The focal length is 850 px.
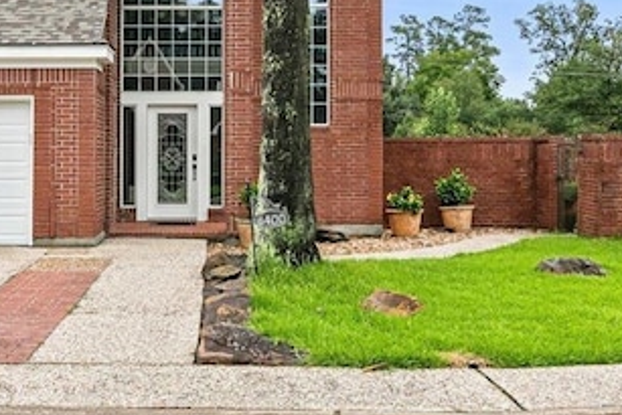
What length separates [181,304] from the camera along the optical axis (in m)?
8.97

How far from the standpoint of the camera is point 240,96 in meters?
14.9

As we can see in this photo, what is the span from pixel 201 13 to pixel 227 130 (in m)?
2.91

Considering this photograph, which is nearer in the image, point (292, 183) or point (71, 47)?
point (292, 183)

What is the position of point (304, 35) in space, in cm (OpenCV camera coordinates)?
(-7, -199, 967)

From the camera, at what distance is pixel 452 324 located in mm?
7800

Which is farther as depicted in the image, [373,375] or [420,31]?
[420,31]

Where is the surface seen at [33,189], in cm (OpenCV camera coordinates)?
(-456, -30, 1362)

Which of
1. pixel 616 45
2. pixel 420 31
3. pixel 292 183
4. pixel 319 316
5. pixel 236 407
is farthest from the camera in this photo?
pixel 420 31

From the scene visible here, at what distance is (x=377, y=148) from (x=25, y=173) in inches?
261

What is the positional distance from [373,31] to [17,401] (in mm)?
12033

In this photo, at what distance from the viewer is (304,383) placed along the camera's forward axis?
20.5 feet

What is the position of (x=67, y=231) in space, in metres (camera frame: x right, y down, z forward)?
(-3.99, 0.40, 13.68)

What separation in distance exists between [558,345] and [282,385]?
2.46m

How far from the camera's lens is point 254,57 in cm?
1492

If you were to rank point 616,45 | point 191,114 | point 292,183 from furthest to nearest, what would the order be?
1. point 616,45
2. point 191,114
3. point 292,183

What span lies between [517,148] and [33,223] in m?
9.65

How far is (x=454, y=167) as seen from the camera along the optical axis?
57.6ft

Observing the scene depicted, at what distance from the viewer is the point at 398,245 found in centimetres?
1428

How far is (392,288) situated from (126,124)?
8.58 meters

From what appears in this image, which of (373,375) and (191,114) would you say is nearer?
(373,375)

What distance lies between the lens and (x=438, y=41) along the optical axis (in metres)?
67.5

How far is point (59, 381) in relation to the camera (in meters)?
6.13
